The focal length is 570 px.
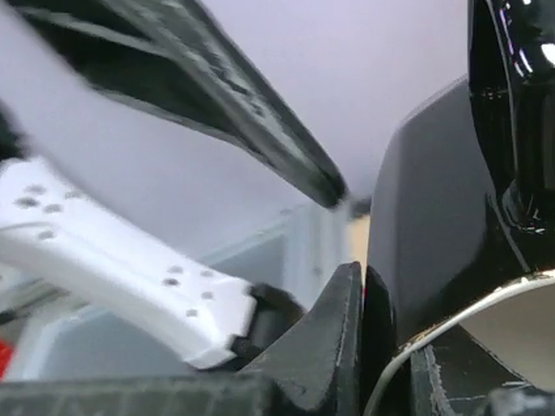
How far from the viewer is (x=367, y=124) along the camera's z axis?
0.677 metres

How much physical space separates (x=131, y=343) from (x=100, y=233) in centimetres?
42.1

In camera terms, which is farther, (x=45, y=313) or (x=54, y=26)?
(x=45, y=313)

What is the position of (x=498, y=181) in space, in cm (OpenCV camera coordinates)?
(4.2, -0.5, 10.2)

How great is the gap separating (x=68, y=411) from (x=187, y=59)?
0.071 metres

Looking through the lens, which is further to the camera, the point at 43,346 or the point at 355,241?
the point at 43,346

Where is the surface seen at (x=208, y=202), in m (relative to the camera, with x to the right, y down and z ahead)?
(-0.086, -0.008, 0.780)

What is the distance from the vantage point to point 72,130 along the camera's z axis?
0.718 m

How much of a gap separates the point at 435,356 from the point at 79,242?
14.23 inches

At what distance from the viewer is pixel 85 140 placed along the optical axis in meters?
0.726

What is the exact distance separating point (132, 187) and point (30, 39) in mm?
207

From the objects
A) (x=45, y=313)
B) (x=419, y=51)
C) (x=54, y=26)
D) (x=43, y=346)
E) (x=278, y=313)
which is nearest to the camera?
(x=54, y=26)

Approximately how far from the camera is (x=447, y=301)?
9.1cm

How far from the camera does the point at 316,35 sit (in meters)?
0.609

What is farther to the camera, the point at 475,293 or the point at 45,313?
the point at 45,313

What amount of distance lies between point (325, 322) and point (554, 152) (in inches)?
1.87

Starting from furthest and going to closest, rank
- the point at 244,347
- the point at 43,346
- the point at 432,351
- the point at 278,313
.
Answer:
the point at 43,346 → the point at 278,313 → the point at 244,347 → the point at 432,351

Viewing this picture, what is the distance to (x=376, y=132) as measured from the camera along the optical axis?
68.4cm

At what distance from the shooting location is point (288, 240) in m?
0.746

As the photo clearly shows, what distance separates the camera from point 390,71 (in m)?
0.628

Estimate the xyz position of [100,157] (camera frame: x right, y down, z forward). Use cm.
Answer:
(-20.9, -6.1, 74.3)

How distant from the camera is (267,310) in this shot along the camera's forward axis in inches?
18.60

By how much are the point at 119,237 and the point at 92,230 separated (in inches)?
0.75
